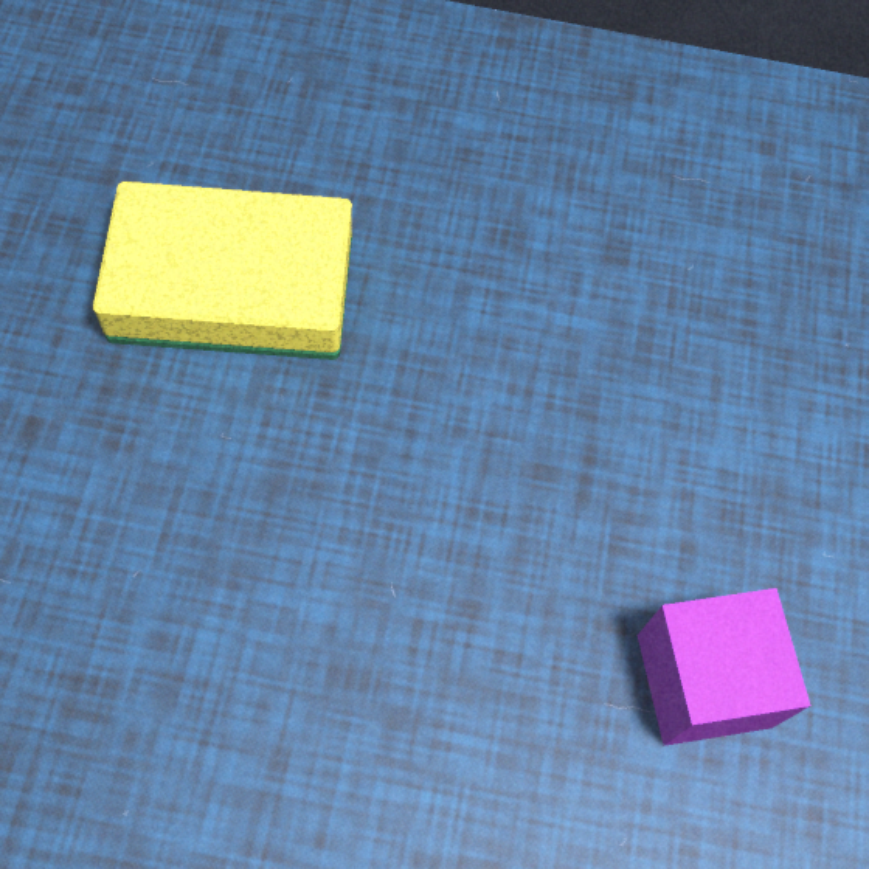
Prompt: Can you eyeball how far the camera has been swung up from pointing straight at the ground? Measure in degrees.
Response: 24°.

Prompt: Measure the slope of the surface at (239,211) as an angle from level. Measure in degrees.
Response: 0°.

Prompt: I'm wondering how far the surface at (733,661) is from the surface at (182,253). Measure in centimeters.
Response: 28cm.

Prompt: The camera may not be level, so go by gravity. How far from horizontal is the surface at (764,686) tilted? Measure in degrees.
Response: 0°.

